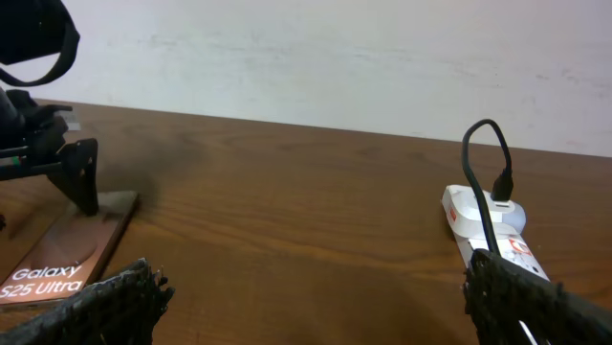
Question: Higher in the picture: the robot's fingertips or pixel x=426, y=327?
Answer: The robot's fingertips.

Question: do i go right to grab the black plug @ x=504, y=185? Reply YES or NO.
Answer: YES.

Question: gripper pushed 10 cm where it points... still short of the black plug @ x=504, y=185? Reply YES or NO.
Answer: YES.

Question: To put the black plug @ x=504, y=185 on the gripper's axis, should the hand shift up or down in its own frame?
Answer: Down.

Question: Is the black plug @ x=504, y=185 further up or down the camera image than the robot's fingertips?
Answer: Up.

